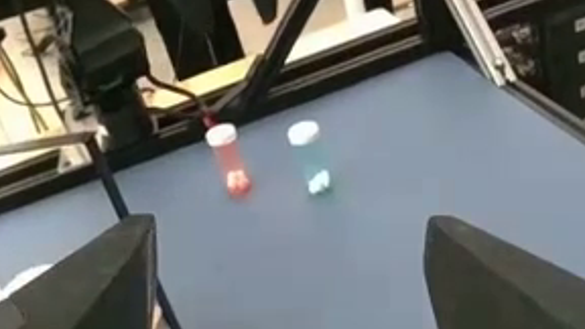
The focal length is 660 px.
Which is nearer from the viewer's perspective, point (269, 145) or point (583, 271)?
point (583, 271)

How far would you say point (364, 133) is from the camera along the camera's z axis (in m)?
0.647

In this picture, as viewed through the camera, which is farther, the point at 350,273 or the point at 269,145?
the point at 269,145

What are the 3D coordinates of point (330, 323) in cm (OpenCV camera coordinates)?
(2.4, 10.7, 45.6)

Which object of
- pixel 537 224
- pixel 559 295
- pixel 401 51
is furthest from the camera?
pixel 401 51

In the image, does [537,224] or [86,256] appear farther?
[537,224]

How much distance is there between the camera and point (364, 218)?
1.770ft

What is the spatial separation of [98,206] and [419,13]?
0.403m

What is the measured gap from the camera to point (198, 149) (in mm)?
703

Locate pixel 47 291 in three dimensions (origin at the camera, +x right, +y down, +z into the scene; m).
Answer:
(-0.028, 0.015, 0.074)

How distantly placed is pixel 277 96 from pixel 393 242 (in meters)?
0.265

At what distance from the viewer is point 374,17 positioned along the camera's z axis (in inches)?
33.09

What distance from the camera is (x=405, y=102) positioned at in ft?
2.219

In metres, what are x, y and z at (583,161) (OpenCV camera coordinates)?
(0.225, -0.003, 0.532)

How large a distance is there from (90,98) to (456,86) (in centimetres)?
37.1

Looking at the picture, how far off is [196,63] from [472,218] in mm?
751

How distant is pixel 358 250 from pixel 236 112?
26.3 cm

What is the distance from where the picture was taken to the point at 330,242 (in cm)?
52.6

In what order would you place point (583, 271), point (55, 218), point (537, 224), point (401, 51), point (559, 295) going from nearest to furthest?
point (559, 295) → point (583, 271) → point (537, 224) → point (55, 218) → point (401, 51)

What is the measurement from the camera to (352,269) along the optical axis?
496 millimetres

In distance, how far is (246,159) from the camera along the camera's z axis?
0.662 metres

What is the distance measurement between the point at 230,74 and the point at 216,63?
0.355 metres

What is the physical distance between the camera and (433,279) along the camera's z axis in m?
0.106
